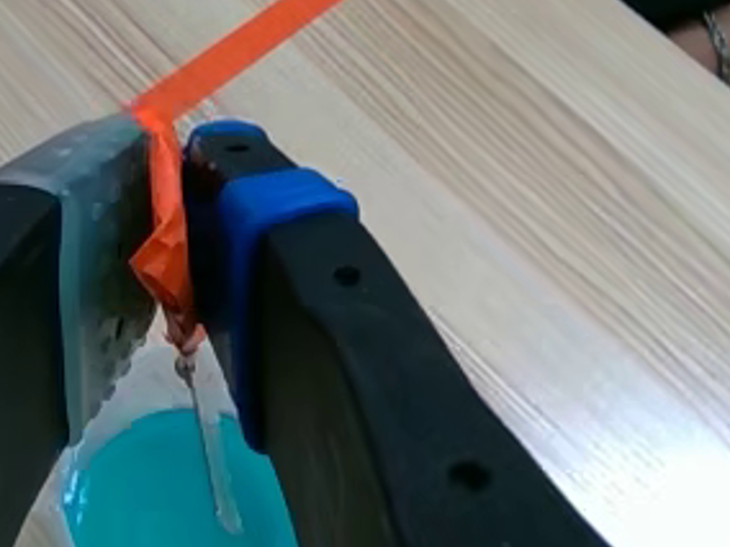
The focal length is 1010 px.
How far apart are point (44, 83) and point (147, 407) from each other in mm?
160

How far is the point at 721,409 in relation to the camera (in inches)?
17.61

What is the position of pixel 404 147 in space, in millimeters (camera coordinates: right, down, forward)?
(18, -59, 468)

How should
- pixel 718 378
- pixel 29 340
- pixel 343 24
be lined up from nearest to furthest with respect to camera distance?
1. pixel 29 340
2. pixel 718 378
3. pixel 343 24

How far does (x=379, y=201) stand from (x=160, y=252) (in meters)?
0.344

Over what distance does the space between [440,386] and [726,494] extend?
39.1 centimetres

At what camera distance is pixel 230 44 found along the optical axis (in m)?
0.472

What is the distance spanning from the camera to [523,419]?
1.411 feet

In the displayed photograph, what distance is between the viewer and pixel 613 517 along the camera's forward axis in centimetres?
42.3

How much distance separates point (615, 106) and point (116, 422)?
0.278m

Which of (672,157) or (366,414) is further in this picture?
(672,157)

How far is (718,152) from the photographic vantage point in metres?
0.496

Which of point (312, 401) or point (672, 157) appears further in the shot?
point (672, 157)

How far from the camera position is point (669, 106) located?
1.646 ft

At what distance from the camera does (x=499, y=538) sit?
0.064m

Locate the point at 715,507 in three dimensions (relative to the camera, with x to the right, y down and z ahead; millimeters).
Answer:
(139, 92, 431)

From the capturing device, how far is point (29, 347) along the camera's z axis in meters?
0.096

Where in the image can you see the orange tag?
(160, 224)
